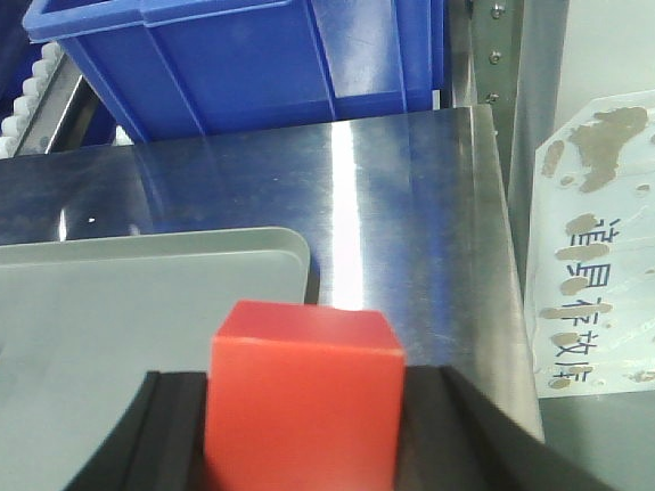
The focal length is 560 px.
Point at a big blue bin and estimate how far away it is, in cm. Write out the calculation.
Pixel: (178, 67)
Edges: (82, 70), (441, 70)
Apparent size = 441 - 82 = 359 px
Actual size ≈ 32.5 cm
Distance from the camera = focal length × actual size / apparent size = 560 × 32.5 / 359 = 50.7 cm
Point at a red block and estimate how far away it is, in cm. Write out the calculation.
Pixel: (304, 387)
Edges: (207, 408), (398, 425)
Apparent size = √((398 - 207)² + (425 - 408)²) = 192 px
Actual size ≈ 3.3 cm
Distance from the camera = focal length × actual size / apparent size = 560 × 3.3 / 192 = 9.6 cm
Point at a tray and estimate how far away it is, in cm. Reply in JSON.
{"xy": [76, 318], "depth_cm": 41.8}
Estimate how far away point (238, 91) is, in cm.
52.4
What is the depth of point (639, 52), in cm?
66.1
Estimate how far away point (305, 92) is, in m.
0.52
